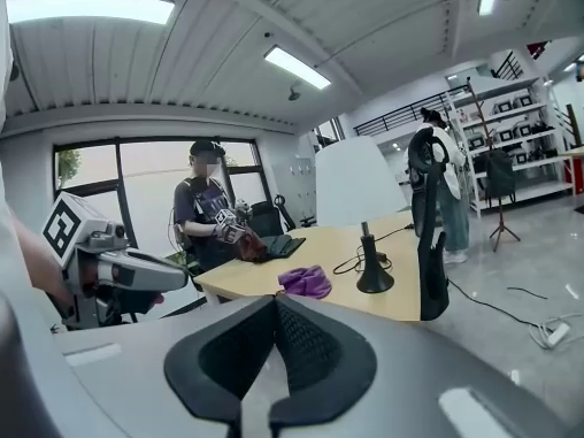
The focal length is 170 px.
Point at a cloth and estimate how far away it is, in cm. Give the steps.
Location: (305, 279)
Edges: (279, 282), (330, 282)
Span in pixels = 330 - 279 = 51 px
True span ≈ 14.1 cm
Depth = focal length · true span / span in pixels = 170 · 14.1 / 51 = 47.0 cm
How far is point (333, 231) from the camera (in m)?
1.093
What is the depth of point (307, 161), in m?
3.711
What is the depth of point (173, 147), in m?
2.538
